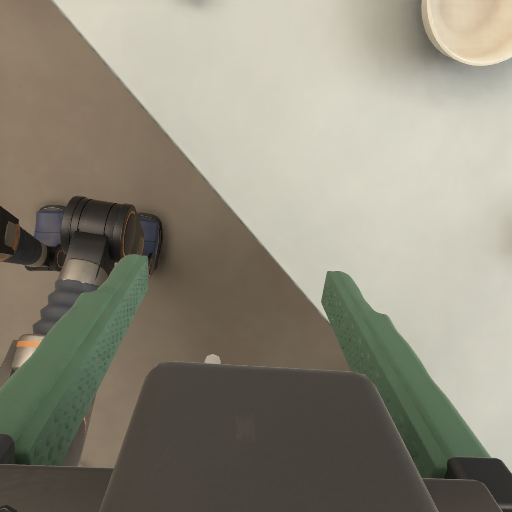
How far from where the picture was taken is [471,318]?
1.363ft

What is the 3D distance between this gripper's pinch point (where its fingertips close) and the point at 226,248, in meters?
0.973

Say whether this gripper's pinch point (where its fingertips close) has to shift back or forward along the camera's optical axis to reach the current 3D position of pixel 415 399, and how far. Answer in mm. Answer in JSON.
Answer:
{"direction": "back", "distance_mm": 75}

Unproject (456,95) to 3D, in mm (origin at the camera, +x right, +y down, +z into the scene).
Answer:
(180, -144, 325)

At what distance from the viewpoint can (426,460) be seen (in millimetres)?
79

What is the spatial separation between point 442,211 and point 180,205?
83.1 centimetres

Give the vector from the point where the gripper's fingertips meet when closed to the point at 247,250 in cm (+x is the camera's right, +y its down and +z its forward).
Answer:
(-1.8, -2.8, 97.5)

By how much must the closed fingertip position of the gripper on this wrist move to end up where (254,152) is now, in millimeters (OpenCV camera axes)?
(7, -107, 167)

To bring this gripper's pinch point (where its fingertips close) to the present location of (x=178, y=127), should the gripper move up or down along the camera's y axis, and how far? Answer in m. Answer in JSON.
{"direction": "up", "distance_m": 0.126}

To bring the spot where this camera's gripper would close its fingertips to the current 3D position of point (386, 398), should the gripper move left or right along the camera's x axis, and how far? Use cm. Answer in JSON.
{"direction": "right", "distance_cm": 4.4}

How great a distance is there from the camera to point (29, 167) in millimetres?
1019

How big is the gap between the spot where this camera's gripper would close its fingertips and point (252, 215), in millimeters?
196

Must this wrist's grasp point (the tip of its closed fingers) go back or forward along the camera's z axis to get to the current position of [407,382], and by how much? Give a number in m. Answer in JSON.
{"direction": "back", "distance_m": 0.069}

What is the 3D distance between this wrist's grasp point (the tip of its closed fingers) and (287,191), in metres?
0.200

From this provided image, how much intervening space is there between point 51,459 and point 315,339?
1255 mm

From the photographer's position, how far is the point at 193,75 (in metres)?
0.309

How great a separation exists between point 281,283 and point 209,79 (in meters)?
0.922

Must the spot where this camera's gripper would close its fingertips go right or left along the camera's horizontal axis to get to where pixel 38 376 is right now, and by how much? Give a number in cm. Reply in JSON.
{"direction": "left", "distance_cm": 4.3}

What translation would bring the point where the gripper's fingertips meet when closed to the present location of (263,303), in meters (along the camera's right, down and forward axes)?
(0.034, 0.148, 1.049)

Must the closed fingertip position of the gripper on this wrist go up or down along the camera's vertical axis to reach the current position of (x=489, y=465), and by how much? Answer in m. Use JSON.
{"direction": "down", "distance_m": 0.032}
